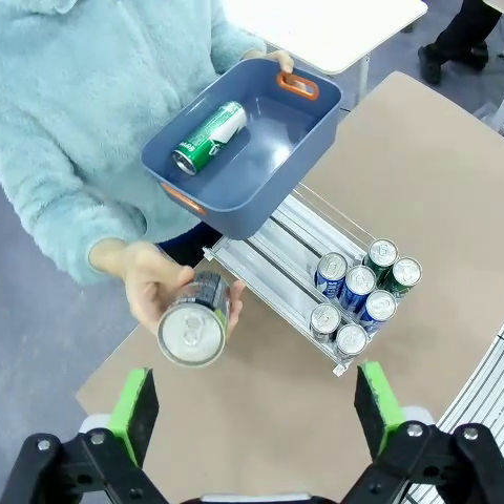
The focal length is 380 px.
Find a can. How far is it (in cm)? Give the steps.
Position in the image: (207, 141)
Edge pixels: (200, 126), (222, 148)
Size in the image = sqrt((222 - 200)**2 + (148 - 126)**2) = 31 px
True size ~ 4.9 cm
Depth = focal length * true size / size in the image = 380 * 4.9 / 31 = 60.1 cm
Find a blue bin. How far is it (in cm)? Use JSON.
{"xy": [289, 131], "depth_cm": 61.4}
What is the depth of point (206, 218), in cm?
51.8
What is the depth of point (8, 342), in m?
1.73
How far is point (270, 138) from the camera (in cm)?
61.2
